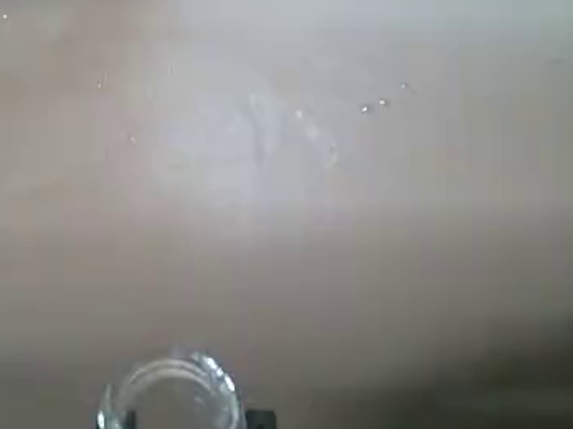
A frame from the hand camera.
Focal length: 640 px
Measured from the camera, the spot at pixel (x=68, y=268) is 12 inches away.
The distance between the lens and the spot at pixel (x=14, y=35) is 15 inches.
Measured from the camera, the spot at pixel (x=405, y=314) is 12 inches away.
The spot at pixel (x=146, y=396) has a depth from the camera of 5 inches.
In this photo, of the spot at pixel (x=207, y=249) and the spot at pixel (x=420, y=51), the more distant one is the spot at pixel (x=420, y=51).
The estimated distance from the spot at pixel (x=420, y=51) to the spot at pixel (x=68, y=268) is 11 inches.
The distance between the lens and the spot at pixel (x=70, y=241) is 12 inches.
